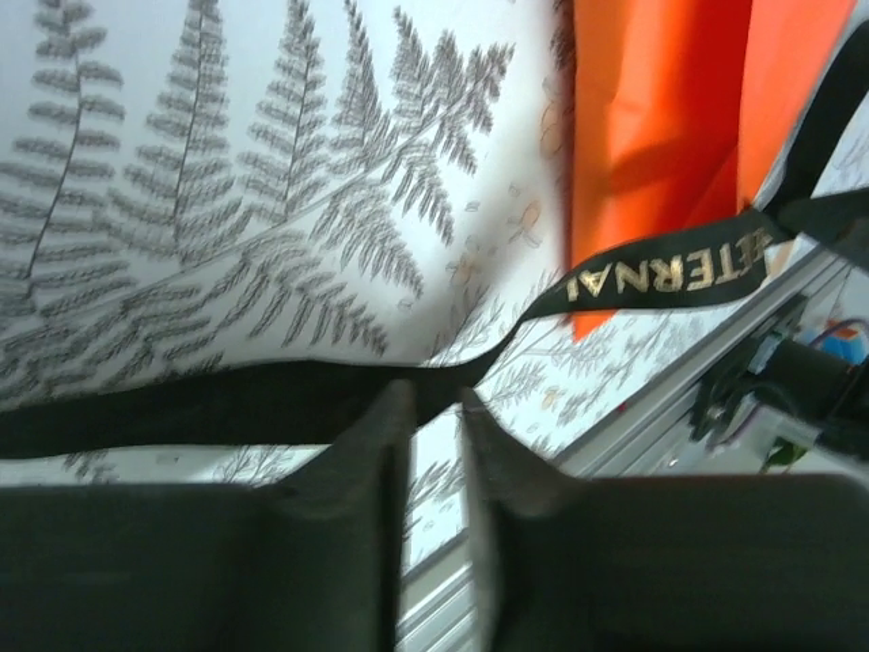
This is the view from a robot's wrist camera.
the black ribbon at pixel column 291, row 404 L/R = Left.
